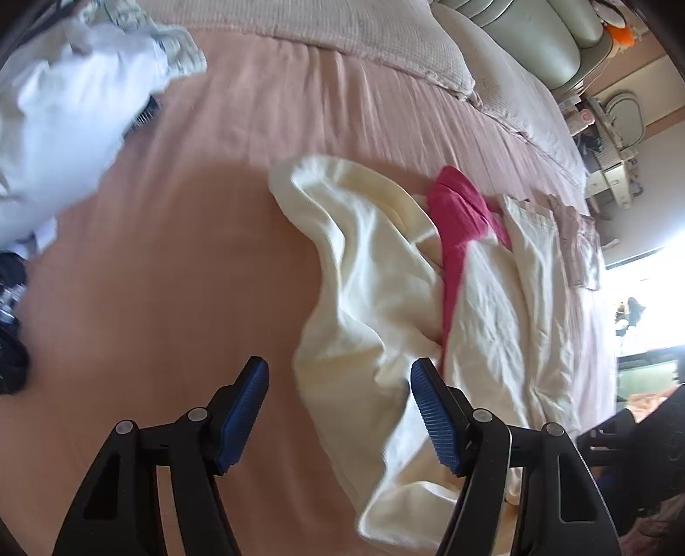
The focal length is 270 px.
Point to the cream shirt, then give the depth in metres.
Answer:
(369, 306), 0.160 metres

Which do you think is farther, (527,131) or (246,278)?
(527,131)

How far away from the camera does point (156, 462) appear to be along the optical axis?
0.175ft

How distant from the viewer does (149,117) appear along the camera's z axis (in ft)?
0.457

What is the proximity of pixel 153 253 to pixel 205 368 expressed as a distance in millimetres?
73

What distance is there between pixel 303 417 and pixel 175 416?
76 millimetres

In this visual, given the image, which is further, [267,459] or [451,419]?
[267,459]

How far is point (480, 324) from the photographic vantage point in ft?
0.624

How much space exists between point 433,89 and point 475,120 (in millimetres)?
87

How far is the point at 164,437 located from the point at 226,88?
0.812 feet

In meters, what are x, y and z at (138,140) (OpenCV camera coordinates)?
(-0.148, -0.103, 0.136)

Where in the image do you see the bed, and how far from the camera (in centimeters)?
[176,271], 13.3 centimeters

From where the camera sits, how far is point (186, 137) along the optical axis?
0.152m

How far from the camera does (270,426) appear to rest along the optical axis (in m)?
0.134

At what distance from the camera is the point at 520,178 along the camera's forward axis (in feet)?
1.167

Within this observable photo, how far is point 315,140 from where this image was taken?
19.5cm

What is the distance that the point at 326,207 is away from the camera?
0.501 ft

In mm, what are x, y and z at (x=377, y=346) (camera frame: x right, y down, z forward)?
(17, 33, 128)

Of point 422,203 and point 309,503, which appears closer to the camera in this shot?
point 309,503
